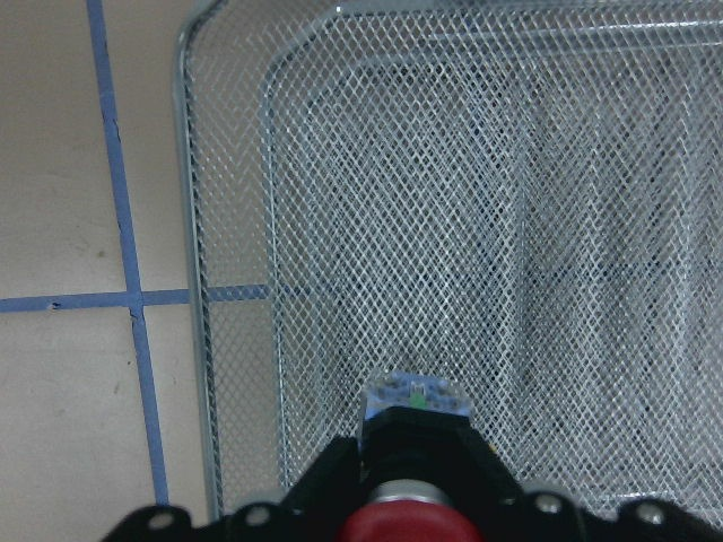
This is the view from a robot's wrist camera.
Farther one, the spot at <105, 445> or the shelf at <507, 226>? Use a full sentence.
In this photo, of the spot at <105, 445> and the shelf at <507, 226>, the more distant one is the spot at <105, 445>.
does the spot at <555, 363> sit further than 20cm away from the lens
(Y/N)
Y
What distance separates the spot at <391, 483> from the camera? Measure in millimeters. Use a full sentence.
The spot at <391, 483> has a depth from the camera of 133mm.
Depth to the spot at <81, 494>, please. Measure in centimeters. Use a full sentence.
The estimated depth of the spot at <81, 494> from the camera is 38.5cm.
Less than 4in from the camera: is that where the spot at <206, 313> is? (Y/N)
N
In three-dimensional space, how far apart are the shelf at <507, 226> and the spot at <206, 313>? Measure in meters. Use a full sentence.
In the real scene, the shelf at <507, 226> and the spot at <206, 313> are separated by 0.178m, point to point.
